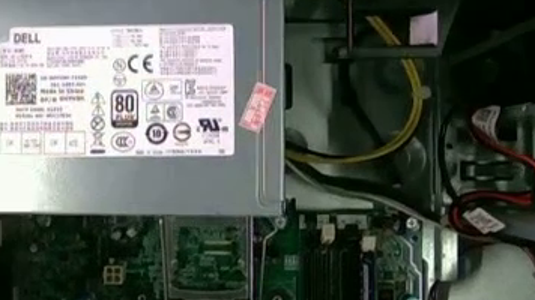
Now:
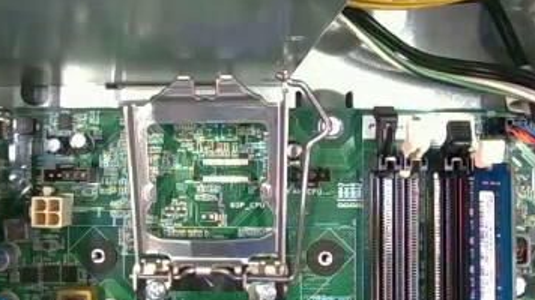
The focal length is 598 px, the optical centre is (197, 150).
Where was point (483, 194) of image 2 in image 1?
[364, 266]
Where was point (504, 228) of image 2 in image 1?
[372, 287]
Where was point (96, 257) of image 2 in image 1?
[141, 299]
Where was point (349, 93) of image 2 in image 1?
[293, 199]
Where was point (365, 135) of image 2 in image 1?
[301, 227]
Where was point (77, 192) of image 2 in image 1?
[129, 261]
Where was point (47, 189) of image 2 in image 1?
[111, 260]
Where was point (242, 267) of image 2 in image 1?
out of view
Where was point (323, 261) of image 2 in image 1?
out of view
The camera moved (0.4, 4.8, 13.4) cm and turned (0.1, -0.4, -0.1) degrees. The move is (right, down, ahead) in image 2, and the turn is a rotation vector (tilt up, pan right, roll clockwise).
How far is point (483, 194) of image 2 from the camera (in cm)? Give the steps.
Match in image 1: (364, 266)
Lens distortion: small
Without the rotation = (364, 266) rotated by (-0.1, 0.4, 0.1) degrees = (368, 268)
Parallax in x = 368 - 483 = -115 px
Pixels from centre = 368 - 197 = 171 px
Depth = (focal length * move right - pixels from centre * move ahead) / parallax = (598 * 0.4 - 171 * 13.4) / (-115) = (239.2 - 2291.4) / (-115) = -2052.2 / (-115) = 17.8 cm
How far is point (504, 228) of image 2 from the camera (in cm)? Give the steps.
Match in image 1: (372, 287)
Lens distortion: small
Without the rotation = (372, 287) rotated by (-0.1, 0.4, 0.1) degrees = (376, 289)
Parallax in x = 376 - 504 = -128 px
Pixels from centre = 376 - 197 = 179 px
Depth = (focal length * move right - pixels from centre * move ahead) / parallax = (598 * 0.4 - 179 * 13.4) / (-128) = (239.2 - 2398.6) / (-128) = -2159.4 / (-128) = 16.9 cm
